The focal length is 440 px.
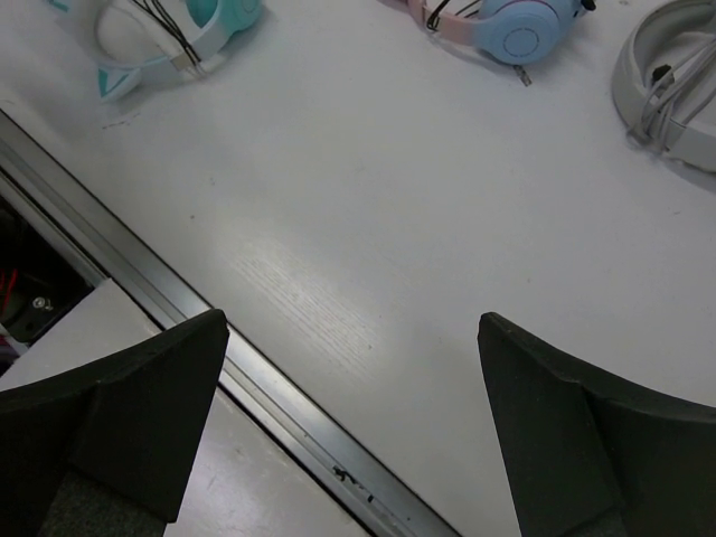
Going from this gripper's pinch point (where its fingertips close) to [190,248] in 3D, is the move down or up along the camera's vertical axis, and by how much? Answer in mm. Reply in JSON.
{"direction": "up", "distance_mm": 34}

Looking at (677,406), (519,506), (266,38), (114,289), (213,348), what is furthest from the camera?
(266,38)

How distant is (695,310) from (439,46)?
0.36 m

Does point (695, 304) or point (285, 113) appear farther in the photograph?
point (285, 113)

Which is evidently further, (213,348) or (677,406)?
(213,348)

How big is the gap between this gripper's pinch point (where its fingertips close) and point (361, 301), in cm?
22.7

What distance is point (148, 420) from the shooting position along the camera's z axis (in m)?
0.10

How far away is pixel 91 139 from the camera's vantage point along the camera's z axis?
43.3cm

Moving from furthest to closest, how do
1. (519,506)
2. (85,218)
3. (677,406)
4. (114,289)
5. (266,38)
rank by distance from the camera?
1. (266,38)
2. (85,218)
3. (114,289)
4. (519,506)
5. (677,406)

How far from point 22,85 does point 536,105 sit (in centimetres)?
53.5

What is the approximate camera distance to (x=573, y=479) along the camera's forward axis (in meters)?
0.08

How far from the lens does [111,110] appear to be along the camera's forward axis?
44.6cm

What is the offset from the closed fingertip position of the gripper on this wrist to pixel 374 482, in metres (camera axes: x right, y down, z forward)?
(0.011, 0.144, 0.180)

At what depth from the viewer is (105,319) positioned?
364 mm

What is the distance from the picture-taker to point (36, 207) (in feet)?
1.35

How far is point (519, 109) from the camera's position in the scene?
1.456ft

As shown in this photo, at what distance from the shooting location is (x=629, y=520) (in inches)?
2.65

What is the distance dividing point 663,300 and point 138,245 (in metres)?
0.47

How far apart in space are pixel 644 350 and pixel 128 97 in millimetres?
545

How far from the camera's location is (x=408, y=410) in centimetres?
34.6

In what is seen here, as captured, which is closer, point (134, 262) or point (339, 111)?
point (134, 262)

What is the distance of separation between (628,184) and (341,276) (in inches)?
11.24

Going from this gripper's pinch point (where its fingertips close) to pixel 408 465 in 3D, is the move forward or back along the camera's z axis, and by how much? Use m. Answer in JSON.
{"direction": "forward", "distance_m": 0.183}

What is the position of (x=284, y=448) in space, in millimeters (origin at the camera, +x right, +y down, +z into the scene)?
(-64, 141, 338)

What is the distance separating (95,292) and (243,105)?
226 millimetres

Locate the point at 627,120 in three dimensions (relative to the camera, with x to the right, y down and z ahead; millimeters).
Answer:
(254, -142, 427)

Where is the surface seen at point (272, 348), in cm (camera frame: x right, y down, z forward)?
(-7.9, 6.9, 36.3)
